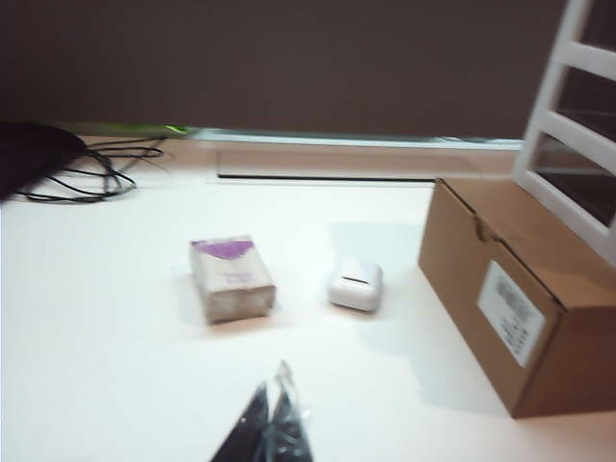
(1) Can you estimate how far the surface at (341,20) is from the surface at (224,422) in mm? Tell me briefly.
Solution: The distance separating the surface at (224,422) and the surface at (341,20) is roughly 526 millimetres.
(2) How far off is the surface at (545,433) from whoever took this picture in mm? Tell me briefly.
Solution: From the lens, the surface at (545,433) is about 272 millimetres away.
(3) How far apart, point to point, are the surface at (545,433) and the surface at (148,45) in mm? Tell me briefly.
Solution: The estimated distance from the surface at (148,45) to the surface at (545,433) is 617 millimetres.
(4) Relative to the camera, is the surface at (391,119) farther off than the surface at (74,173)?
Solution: Yes
